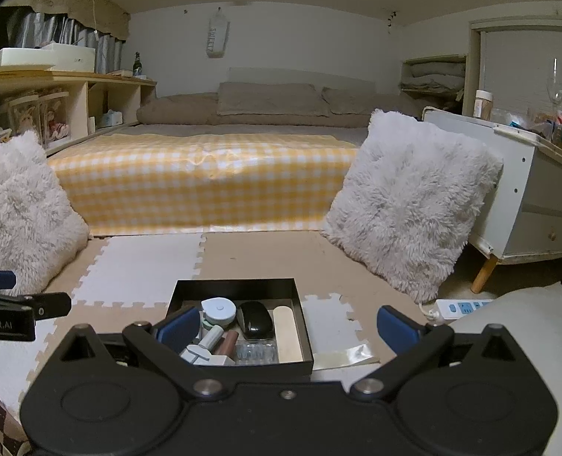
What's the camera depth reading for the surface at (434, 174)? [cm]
47
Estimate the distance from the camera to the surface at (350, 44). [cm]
181
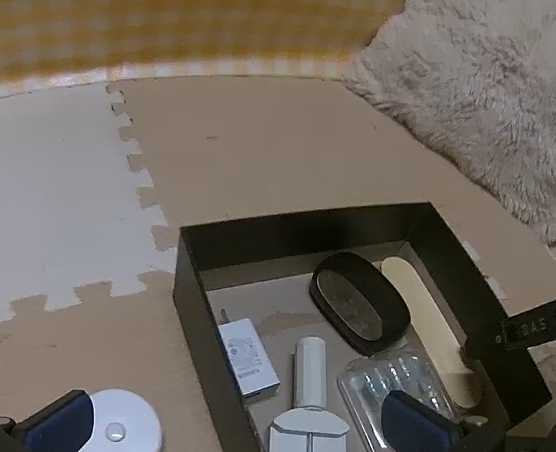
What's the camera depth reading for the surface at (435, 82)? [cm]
49
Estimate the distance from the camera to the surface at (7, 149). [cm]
36
